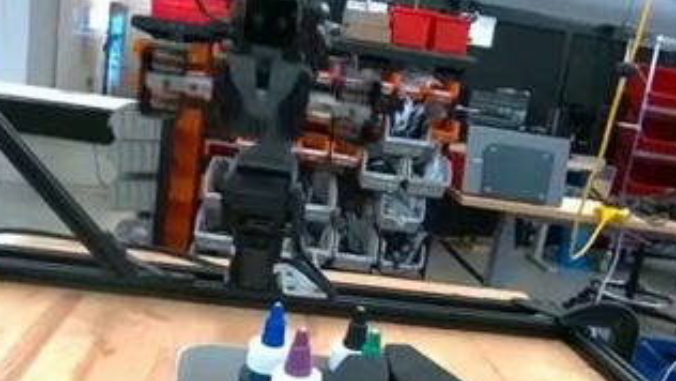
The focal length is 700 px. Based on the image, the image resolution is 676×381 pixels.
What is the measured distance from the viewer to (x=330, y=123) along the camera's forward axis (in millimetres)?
567

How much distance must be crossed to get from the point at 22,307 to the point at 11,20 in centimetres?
444.8

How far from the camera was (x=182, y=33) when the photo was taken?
246.5cm

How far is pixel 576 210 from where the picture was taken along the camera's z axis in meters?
2.310

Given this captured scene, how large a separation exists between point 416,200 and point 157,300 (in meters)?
1.628

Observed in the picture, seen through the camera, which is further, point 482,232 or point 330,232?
point 482,232

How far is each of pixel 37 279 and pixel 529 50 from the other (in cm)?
410.4

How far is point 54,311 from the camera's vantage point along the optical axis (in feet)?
2.143

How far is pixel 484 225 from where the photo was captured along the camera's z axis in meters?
2.502

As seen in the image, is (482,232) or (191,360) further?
(482,232)

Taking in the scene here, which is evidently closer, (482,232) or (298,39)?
(298,39)

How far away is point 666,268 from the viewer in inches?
171.22

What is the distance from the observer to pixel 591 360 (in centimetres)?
72.5

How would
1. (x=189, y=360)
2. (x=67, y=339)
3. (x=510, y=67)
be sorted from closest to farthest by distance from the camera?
1. (x=189, y=360)
2. (x=67, y=339)
3. (x=510, y=67)

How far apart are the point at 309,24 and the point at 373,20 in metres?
1.751

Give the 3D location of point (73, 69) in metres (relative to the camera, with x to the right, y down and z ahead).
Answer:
(-1.762, -0.798, 4.654)

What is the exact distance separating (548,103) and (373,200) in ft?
8.301

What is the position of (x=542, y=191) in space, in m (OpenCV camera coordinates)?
(0.668, 0.007, 2.311)

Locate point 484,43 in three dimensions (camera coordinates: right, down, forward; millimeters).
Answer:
(896, -891, 4401)

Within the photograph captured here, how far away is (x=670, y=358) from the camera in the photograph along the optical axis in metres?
2.668

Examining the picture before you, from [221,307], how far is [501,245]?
1.919 metres

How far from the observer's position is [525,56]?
4.429 meters

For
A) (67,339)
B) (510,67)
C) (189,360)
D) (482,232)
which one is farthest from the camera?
(510,67)
